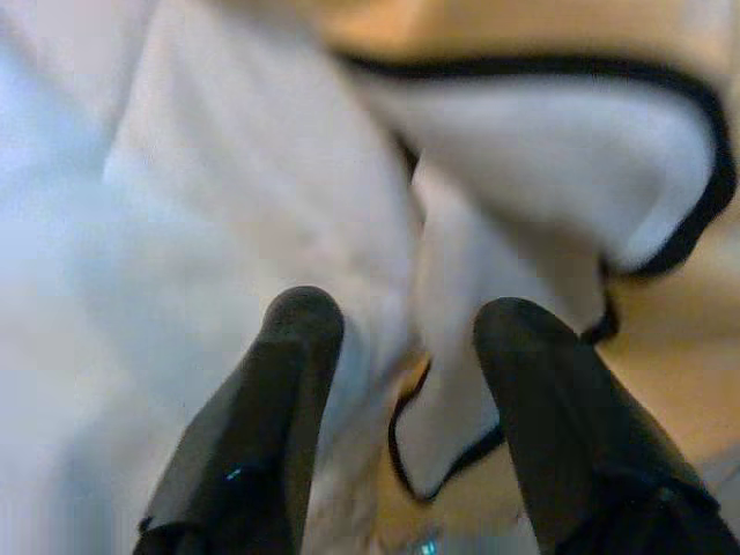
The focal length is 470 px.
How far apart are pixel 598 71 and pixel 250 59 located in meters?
0.077

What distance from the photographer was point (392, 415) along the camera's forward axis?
13.0cm

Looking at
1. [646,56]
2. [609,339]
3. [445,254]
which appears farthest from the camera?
[609,339]

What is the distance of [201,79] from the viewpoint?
112 millimetres

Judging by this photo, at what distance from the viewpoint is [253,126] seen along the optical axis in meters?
0.113

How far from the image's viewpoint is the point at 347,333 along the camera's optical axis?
0.117 meters

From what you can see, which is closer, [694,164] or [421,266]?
[694,164]

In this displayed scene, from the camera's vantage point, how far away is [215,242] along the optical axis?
0.115 m

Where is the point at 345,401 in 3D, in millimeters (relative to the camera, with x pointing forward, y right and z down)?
(123, -8, 32)

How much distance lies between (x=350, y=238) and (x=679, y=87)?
2.87 inches

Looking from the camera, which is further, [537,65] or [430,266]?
[430,266]

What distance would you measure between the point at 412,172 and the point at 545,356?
0.052 meters

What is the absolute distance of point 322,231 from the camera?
119 mm

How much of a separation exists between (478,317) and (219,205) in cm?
6.8

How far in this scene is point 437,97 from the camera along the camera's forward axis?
0.259 ft

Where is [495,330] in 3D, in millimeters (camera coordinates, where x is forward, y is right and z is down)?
(92, 24, 10)

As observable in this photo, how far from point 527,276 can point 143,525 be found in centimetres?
8.7

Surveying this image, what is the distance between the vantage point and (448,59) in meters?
0.076

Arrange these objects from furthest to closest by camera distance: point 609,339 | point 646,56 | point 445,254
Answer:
1. point 609,339
2. point 445,254
3. point 646,56

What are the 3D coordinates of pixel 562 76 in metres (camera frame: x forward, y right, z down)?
(0.072, 0.029, -0.031)

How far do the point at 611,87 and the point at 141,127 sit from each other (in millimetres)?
103

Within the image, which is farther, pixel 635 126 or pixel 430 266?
pixel 430 266

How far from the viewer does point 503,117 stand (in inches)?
3.00
